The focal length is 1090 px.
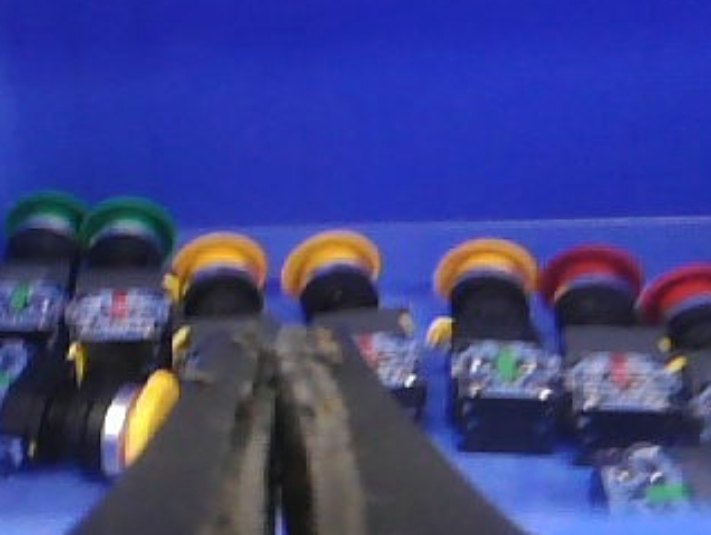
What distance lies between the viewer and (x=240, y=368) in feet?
0.365

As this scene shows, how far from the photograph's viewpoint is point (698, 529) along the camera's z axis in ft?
0.501

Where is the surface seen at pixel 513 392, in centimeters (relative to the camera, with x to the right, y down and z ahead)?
(5.2, 4.1, 37.6)

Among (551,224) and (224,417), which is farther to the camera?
(551,224)

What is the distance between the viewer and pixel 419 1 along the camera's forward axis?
428 millimetres

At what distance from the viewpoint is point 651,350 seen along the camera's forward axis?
390 millimetres

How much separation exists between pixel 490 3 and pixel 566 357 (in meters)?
0.142

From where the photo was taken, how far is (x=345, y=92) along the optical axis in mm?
449

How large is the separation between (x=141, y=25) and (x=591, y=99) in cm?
18.8

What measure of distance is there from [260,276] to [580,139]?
151 millimetres

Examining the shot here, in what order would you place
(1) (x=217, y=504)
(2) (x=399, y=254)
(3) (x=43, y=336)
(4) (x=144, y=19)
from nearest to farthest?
(1) (x=217, y=504)
(3) (x=43, y=336)
(4) (x=144, y=19)
(2) (x=399, y=254)

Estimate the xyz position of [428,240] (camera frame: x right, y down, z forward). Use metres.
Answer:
(0.032, -0.012, 0.483)

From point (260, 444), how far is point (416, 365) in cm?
28.5

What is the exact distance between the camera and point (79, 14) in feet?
1.374

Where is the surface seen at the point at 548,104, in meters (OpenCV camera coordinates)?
(0.080, -0.068, 0.460)

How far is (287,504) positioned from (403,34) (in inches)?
13.59

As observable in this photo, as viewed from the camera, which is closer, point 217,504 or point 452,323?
point 217,504

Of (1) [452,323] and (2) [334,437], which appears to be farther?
(1) [452,323]

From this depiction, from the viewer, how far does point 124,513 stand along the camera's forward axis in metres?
0.082

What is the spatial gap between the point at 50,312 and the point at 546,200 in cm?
22.1

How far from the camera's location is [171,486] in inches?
3.42

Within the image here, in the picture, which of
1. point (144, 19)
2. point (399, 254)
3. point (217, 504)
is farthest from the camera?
point (399, 254)

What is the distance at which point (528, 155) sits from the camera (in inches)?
18.64
